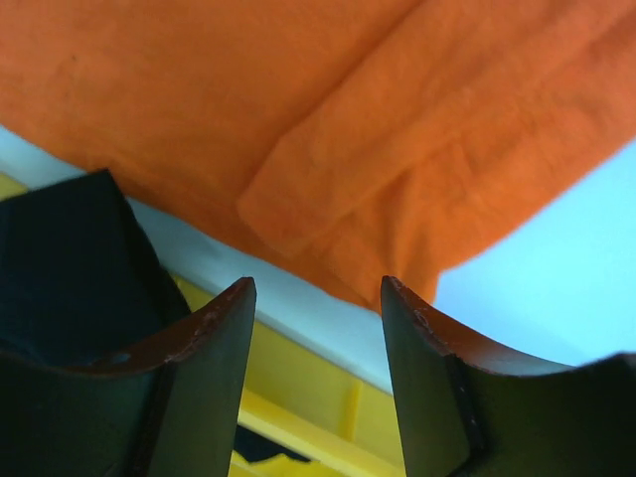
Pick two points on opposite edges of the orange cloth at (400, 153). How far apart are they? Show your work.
Physical size ≈ 24.1 cm
Endpoints: (53, 153), (610, 153)
Size in the image = 610 - 53 = 557 px
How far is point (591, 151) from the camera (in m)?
0.136
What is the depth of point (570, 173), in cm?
14.2
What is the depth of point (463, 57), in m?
0.124
